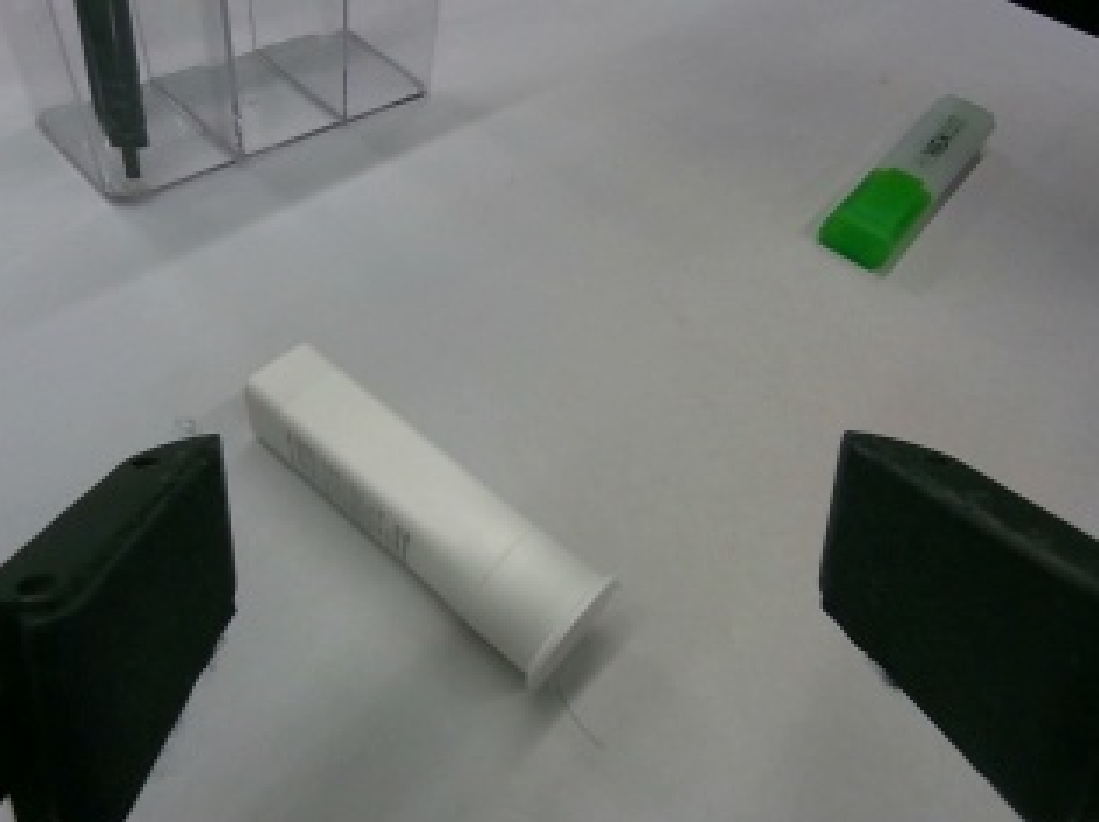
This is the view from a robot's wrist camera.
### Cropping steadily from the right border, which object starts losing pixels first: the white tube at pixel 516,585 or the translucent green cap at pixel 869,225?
the translucent green cap

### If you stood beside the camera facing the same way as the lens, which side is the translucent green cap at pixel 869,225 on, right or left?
right

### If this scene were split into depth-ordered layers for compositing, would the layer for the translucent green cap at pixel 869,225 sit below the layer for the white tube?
yes

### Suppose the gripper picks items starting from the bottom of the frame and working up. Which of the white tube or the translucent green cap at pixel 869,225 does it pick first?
the white tube

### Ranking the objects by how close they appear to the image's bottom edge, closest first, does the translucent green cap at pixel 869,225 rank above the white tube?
no

